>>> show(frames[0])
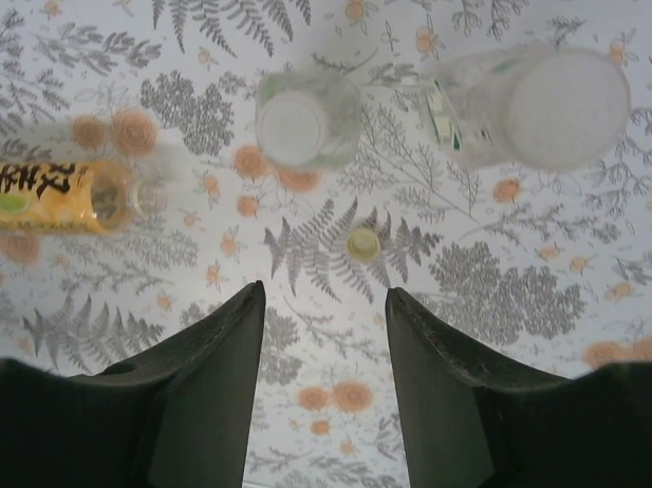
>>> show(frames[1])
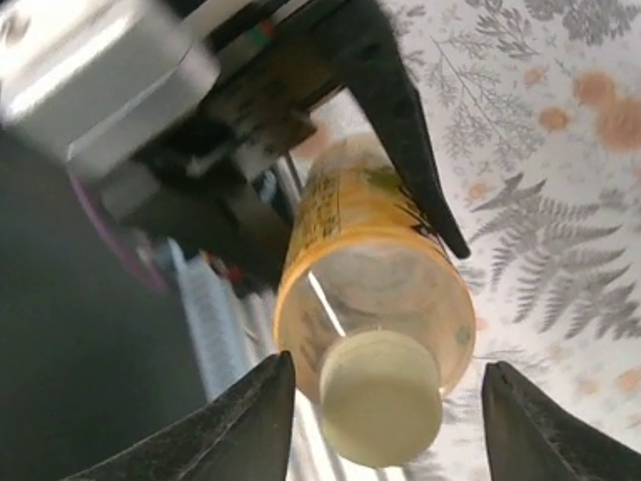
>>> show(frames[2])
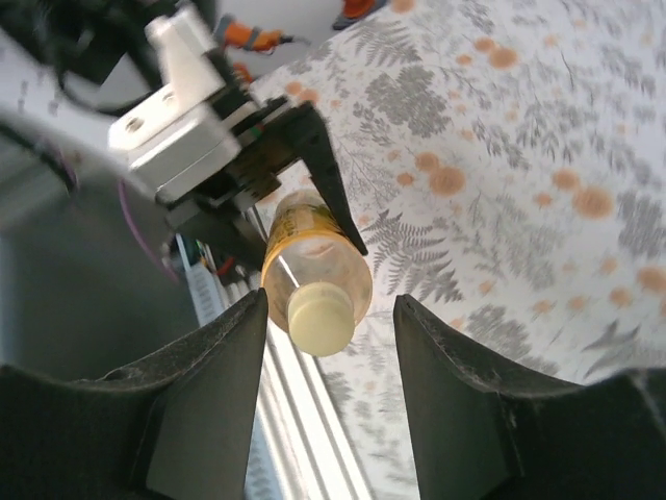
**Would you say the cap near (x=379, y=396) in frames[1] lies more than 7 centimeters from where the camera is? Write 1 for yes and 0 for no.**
1

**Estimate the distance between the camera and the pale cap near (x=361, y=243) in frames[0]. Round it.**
I'd say 37 centimeters.

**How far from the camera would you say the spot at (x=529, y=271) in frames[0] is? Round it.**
Its depth is about 36 centimeters.

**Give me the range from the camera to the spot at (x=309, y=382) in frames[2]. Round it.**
That's 49 centimeters.

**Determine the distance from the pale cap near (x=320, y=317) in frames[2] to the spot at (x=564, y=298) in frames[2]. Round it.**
~38 centimeters

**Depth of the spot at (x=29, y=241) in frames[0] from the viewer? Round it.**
Around 41 centimeters.

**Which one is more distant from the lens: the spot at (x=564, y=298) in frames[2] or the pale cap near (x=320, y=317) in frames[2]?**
I'd go with the spot at (x=564, y=298) in frames[2].

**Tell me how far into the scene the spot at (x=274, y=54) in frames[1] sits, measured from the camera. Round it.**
Roughly 20 centimeters from the viewpoint.

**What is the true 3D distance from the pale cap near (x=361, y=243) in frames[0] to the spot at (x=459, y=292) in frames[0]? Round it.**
Straight line: 10 centimeters.

